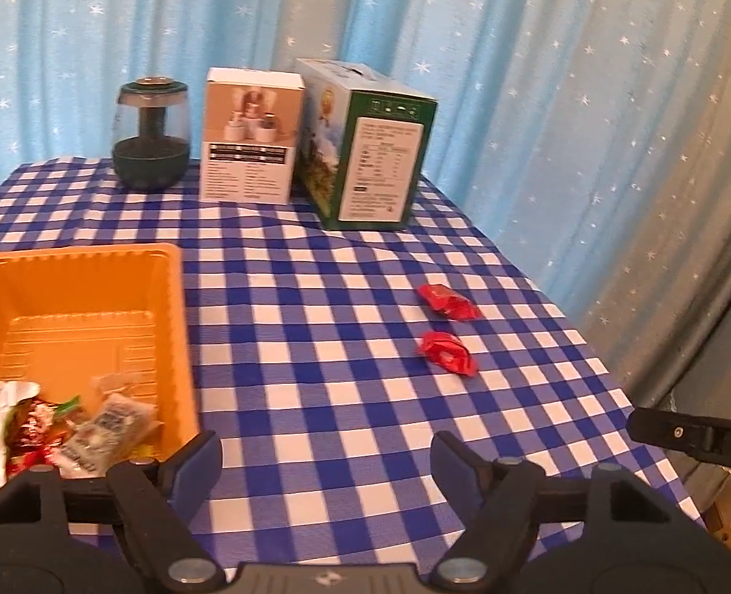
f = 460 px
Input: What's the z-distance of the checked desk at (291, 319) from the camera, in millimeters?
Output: approximately 476 mm
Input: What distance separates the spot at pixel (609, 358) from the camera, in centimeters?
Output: approximately 130.7 cm
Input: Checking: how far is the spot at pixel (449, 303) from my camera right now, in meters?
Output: approximately 0.527 m
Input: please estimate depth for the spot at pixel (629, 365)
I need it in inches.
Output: approximately 49.7 in
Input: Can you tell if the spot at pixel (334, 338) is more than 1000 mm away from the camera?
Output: no
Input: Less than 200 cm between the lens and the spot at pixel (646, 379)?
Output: yes
